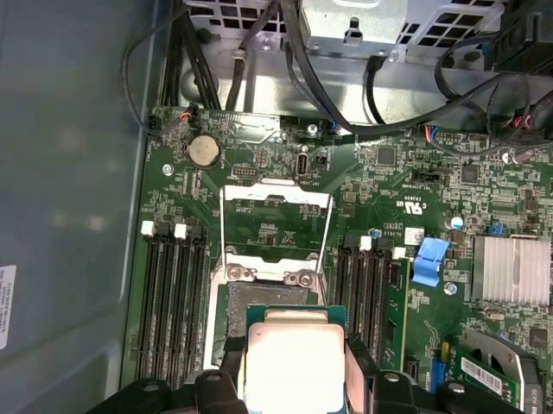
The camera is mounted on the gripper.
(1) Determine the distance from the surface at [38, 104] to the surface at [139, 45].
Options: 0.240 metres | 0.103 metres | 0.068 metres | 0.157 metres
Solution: 0.103 metres
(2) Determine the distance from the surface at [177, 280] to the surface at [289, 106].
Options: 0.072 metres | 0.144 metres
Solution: 0.144 metres
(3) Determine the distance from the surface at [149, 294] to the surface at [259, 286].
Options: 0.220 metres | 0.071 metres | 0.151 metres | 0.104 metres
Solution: 0.071 metres
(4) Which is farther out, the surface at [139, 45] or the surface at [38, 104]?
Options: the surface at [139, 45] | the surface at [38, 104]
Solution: the surface at [139, 45]
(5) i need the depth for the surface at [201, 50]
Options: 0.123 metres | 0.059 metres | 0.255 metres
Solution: 0.255 metres
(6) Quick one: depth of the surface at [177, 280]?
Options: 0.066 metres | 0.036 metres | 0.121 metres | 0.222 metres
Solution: 0.222 metres
